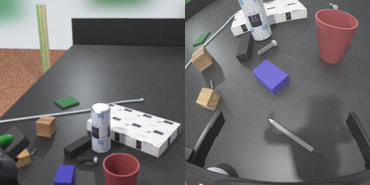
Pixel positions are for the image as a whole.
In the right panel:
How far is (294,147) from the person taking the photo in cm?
16.6

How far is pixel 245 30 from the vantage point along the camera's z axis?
1.104 ft

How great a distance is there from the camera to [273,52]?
10.56 inches

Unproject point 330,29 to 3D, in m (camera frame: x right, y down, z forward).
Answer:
(0.079, -0.095, 0.148)

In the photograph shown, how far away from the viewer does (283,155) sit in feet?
0.539

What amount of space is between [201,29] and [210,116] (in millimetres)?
570

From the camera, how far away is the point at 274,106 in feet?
0.672

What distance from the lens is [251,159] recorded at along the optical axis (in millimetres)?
169

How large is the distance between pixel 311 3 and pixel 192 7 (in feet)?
4.297

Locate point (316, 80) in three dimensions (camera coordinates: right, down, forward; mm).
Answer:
(74, -24, 212)

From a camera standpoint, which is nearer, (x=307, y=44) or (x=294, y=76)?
(x=294, y=76)

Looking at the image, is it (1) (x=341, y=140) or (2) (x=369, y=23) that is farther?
(2) (x=369, y=23)

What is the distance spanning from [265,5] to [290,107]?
0.395 meters

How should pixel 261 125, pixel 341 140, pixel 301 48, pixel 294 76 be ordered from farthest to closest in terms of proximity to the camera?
pixel 301 48 → pixel 294 76 → pixel 261 125 → pixel 341 140

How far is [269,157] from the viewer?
0.547 feet

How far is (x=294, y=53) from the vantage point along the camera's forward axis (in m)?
0.254

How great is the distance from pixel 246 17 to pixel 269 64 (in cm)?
14.0

